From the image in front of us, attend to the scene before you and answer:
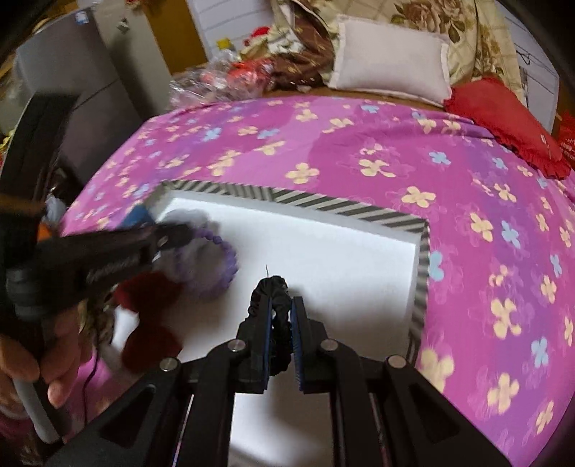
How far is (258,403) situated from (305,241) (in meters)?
0.15

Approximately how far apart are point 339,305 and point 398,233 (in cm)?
8.4

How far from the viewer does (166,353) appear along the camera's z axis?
16.1cm

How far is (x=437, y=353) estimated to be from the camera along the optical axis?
12.2 cm

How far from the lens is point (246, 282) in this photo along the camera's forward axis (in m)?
0.20

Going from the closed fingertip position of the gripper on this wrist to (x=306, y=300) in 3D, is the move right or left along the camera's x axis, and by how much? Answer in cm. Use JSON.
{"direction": "right", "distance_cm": 2.2}

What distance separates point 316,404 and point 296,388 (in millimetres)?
19

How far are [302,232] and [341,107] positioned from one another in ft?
1.07

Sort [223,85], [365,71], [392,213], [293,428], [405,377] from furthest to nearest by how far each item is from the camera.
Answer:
[223,85] > [365,71] > [392,213] > [293,428] > [405,377]

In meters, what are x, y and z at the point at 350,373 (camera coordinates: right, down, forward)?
(0.024, 0.042, 0.061)

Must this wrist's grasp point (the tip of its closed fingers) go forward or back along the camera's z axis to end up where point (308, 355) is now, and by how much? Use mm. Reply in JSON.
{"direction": "back", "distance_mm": 54}

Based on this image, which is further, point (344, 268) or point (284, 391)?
point (344, 268)

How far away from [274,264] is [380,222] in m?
0.10

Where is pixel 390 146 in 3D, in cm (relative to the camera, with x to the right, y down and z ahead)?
(16.8, -14.7, 27.1)

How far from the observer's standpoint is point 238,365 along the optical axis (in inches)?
2.86

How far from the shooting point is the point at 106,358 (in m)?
0.17

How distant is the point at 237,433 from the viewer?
0.12 metres

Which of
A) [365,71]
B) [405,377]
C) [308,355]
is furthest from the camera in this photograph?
[365,71]

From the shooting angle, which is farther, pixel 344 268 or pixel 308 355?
pixel 344 268

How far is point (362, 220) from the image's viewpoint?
0.19 m

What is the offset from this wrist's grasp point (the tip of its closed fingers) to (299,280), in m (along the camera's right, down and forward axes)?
(0.018, -0.007, 0.056)

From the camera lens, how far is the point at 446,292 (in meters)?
0.15

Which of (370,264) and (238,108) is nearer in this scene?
(370,264)

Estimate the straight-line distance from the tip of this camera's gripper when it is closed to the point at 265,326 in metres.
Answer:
0.04

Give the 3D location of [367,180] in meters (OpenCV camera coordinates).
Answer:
(0.110, -0.080, 0.243)

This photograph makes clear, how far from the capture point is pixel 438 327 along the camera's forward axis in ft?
0.44

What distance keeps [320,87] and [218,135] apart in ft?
1.49
